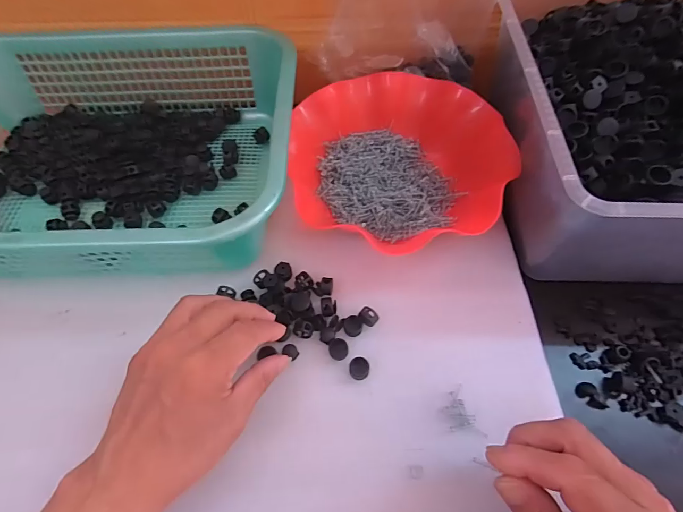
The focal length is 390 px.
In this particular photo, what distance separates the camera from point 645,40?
0.341m

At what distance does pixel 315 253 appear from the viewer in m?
0.383

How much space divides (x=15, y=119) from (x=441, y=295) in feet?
1.802

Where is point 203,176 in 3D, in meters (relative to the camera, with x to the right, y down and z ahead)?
(-0.150, -0.087, 0.422)

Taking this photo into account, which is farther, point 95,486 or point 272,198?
point 272,198

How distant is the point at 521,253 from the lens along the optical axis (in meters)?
0.378

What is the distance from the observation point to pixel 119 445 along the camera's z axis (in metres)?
0.218

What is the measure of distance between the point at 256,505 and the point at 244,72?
1.452ft

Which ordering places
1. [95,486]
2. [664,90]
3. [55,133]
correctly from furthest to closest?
1. [55,133]
2. [664,90]
3. [95,486]

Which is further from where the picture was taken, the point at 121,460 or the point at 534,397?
the point at 534,397

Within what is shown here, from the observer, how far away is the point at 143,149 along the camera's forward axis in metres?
0.436

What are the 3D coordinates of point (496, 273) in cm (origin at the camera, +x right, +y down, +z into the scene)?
(14.6, 1.7, 36.5)

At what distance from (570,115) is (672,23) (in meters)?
0.127

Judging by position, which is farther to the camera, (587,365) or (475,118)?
(475,118)

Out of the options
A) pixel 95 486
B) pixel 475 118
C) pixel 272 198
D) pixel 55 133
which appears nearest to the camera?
pixel 95 486

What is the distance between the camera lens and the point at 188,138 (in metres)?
0.458

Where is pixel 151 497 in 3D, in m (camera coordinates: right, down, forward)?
(-0.104, 0.132, 0.212)

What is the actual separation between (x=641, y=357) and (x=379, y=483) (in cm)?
24.1

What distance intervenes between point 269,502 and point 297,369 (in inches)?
3.72

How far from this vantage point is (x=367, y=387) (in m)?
0.317

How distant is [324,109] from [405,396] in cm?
30.7

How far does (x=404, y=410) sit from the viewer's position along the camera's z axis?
30.8 cm

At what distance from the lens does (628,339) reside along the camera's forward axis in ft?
1.139
